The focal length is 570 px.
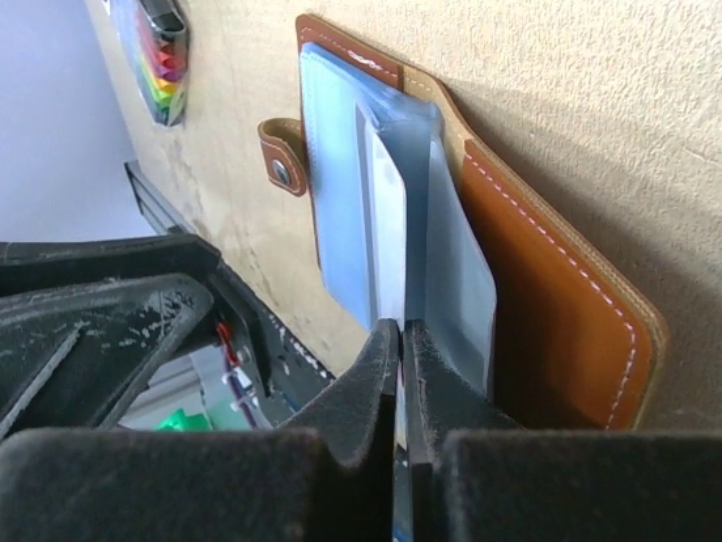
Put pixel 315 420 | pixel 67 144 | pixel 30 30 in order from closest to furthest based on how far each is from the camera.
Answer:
pixel 315 420 < pixel 30 30 < pixel 67 144

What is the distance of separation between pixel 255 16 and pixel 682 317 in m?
0.187

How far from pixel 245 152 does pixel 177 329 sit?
0.142 meters

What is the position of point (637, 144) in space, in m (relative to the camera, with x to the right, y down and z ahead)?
(0.048, -0.022, 0.095)

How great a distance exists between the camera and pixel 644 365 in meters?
0.093

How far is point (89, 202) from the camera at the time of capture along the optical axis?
0.671 meters

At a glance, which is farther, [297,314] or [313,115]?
[297,314]

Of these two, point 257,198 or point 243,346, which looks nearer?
point 257,198

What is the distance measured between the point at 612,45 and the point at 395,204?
2.40 inches

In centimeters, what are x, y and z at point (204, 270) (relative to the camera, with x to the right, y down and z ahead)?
(-5.2, 0.0, 19.4)

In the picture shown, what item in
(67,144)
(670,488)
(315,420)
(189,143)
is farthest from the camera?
(67,144)

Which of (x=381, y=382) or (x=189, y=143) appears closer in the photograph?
(x=381, y=382)

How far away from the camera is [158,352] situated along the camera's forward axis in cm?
17.3

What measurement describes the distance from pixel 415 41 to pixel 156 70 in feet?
0.762

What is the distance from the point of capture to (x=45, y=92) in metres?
0.608

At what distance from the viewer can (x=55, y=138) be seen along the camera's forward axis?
62.9 cm

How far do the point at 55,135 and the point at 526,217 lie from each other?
2.112ft

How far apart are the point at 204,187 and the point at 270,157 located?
20.8cm

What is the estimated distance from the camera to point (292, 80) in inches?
8.30

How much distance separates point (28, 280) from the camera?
188mm

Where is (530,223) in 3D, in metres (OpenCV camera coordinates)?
(0.033, -0.009, 0.108)

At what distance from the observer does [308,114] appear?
18.5 cm

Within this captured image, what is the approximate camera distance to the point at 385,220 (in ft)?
0.489
